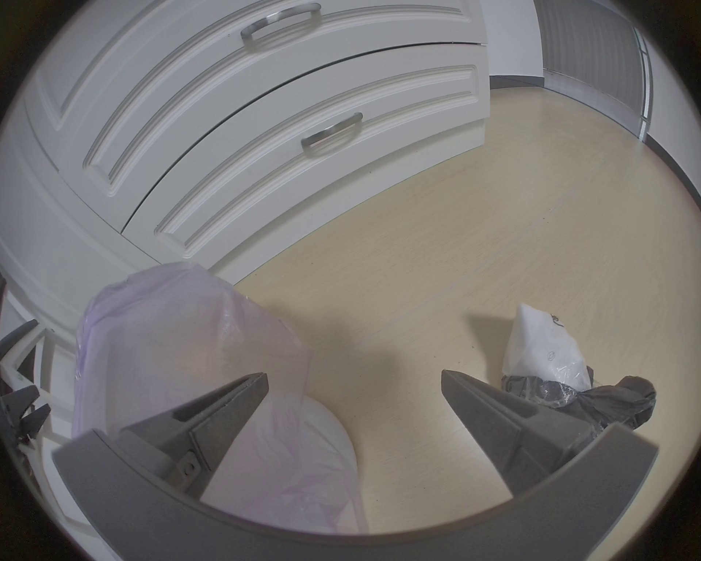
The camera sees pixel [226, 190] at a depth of 24.9 centimeters.
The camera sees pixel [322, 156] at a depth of 27.8 centimeters.
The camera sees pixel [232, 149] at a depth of 21.1 centimeters.
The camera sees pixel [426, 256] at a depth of 27.7 centimeters.
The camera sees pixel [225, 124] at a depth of 18.2 centimeters.
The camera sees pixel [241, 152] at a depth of 22.2 centimeters.
